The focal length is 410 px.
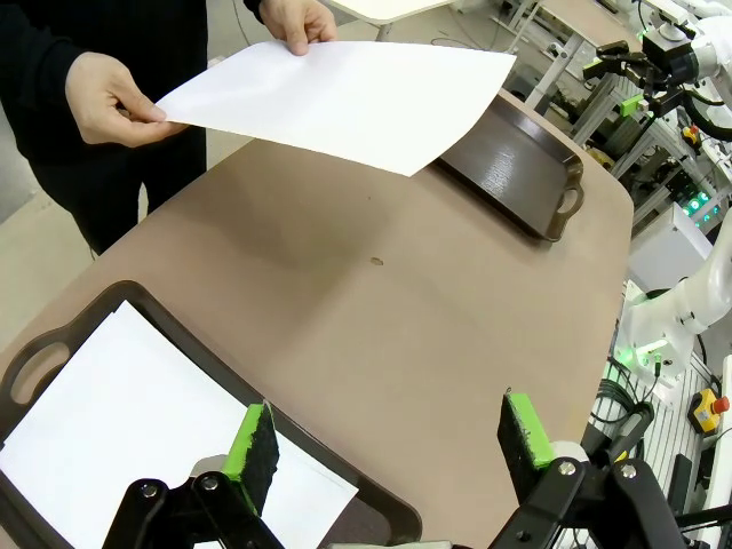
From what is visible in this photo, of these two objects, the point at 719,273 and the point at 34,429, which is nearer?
the point at 34,429

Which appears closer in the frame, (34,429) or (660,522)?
(660,522)

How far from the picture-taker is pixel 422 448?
1.357 feet

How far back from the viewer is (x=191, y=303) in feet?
1.340

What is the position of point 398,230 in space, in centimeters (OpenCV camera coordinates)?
(3.7, -8.1, 53.4)

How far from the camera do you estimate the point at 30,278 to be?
46.45 inches

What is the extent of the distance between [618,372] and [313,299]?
0.655 meters

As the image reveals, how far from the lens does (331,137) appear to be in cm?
27.8

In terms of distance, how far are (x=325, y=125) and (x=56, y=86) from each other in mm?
272

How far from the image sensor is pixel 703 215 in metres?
1.699

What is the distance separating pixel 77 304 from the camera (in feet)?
1.200

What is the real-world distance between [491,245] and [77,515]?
605 millimetres

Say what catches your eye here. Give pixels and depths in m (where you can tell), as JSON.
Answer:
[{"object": "held sheet", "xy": [344, 102]}, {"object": "tray sheet", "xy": [126, 430], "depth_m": 0.328}]

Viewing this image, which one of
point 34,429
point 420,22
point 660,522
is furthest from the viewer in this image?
point 420,22

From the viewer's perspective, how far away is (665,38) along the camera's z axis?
39.8cm

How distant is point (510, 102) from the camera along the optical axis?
74.2cm

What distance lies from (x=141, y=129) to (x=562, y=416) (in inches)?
22.54

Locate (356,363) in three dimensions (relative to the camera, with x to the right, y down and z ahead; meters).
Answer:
(-0.015, 0.076, 0.436)
